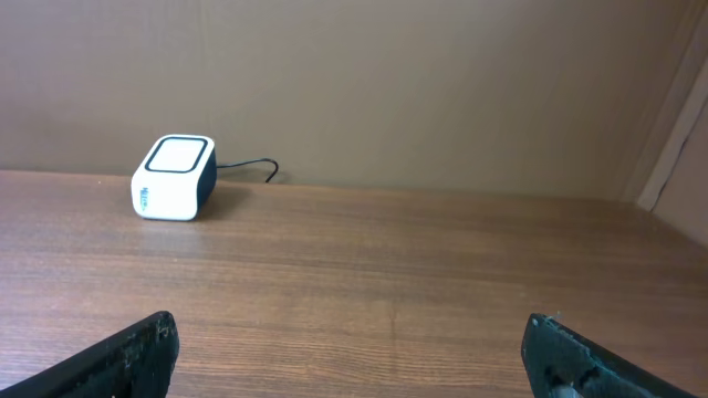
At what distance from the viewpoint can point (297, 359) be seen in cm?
30.3

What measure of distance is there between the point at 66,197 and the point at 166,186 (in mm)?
196

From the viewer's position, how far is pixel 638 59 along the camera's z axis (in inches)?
21.63

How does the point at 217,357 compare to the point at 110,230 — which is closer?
the point at 217,357

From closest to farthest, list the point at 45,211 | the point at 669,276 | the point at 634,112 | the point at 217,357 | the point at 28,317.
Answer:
1. the point at 217,357
2. the point at 28,317
3. the point at 669,276
4. the point at 45,211
5. the point at 634,112

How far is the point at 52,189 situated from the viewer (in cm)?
55.7

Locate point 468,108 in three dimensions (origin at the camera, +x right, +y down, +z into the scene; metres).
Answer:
(0.192, -0.145, 0.584)

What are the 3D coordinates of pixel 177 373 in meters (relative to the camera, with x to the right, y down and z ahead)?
(-0.138, 0.140, 0.284)

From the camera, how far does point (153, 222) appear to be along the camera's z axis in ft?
1.600

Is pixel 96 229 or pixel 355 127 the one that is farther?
pixel 355 127

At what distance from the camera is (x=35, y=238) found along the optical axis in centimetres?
43.9

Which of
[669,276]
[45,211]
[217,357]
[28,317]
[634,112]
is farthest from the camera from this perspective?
[634,112]

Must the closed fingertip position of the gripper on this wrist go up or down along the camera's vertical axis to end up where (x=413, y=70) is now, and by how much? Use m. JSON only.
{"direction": "up", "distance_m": 0.234}

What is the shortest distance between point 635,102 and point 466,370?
54.7cm

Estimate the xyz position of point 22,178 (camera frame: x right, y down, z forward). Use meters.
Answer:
(-0.542, -0.032, 0.587)

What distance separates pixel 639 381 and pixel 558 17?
0.610m

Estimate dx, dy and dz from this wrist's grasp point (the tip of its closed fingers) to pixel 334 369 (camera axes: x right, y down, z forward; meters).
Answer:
(-0.013, 0.108, 0.201)

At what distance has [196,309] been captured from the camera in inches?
13.69

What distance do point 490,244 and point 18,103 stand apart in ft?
2.533

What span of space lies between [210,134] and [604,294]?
0.603 m

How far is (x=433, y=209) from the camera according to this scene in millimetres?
573

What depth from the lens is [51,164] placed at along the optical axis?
62.6 centimetres

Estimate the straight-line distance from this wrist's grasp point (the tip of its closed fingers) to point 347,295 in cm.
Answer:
29.2

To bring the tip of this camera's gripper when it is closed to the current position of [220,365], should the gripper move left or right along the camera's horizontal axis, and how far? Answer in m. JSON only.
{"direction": "left", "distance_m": 0.107}

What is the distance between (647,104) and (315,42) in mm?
544

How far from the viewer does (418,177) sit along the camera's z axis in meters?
0.635
